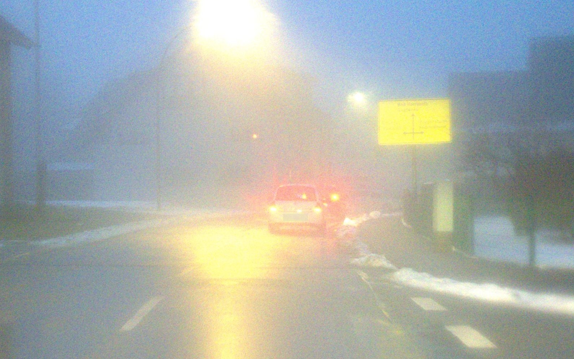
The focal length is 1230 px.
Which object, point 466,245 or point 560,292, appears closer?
point 560,292

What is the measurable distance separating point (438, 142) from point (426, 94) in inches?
73.4

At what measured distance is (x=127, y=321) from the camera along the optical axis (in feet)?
39.8

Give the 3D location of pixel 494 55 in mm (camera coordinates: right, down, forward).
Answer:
(7756, -4618, 46144)

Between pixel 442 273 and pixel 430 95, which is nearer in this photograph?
pixel 442 273

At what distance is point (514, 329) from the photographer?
11.8 metres

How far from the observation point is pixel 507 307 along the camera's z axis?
1370 centimetres

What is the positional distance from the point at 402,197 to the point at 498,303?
32.8 meters

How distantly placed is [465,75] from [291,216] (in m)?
14.5

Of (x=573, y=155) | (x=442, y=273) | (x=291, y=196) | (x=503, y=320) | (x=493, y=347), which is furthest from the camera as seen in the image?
(x=291, y=196)

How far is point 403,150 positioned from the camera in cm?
4693

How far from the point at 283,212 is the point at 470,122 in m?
14.1

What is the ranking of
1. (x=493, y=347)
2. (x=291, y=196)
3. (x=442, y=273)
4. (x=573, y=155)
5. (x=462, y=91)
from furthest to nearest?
(x=462, y=91) → (x=291, y=196) → (x=573, y=155) → (x=442, y=273) → (x=493, y=347)

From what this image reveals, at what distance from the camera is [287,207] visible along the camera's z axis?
3449 cm

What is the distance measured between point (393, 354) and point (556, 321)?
34.7 metres

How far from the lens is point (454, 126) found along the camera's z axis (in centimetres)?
4645

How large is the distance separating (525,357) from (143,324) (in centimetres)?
404

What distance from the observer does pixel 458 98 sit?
46.3m

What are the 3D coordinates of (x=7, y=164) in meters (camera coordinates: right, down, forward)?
(-8.27, -0.44, 36.47)

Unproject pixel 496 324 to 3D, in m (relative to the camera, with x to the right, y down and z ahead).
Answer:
(2.03, 1.40, 11.93)

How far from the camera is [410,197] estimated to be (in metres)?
46.9

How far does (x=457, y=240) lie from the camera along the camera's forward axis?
23979 millimetres

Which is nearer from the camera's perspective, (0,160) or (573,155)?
(573,155)
